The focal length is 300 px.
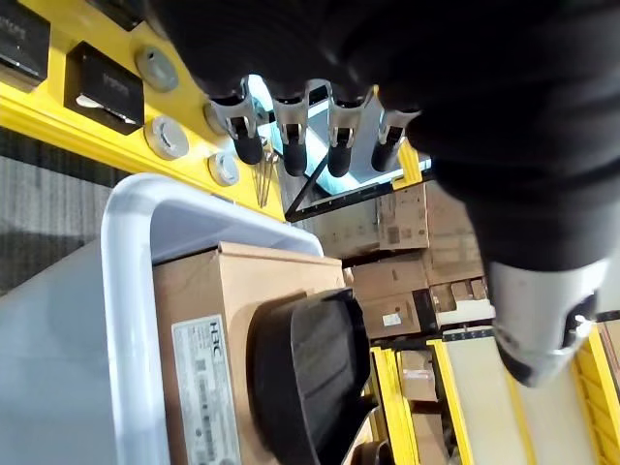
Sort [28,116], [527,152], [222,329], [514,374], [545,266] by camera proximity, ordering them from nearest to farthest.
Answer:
[527,152], [545,266], [514,374], [222,329], [28,116]

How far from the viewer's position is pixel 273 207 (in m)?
0.934

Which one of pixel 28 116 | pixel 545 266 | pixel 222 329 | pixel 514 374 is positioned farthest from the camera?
pixel 28 116

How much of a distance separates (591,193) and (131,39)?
0.772m

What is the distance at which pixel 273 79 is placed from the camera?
8.7 centimetres

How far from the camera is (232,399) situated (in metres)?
0.234

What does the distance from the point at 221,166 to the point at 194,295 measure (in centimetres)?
53.9

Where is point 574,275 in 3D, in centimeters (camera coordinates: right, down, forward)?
(8.9, 0.8, 10.6)

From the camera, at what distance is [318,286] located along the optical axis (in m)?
0.439

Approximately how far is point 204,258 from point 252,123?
0.148m

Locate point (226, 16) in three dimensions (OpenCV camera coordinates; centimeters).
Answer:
(-2.2, -5.5, 7.0)

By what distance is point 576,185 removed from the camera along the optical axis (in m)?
0.068

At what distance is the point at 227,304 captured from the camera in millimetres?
248

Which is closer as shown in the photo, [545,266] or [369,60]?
[369,60]

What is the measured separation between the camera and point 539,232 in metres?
0.084

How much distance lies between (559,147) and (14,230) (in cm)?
67.9

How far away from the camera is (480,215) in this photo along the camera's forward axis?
89mm

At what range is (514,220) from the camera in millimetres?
83

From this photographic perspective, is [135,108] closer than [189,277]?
No

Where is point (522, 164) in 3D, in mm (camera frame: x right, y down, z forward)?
(45, -19, 67)

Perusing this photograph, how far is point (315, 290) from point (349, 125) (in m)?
0.280

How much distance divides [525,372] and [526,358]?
30mm

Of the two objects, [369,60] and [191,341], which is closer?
[369,60]
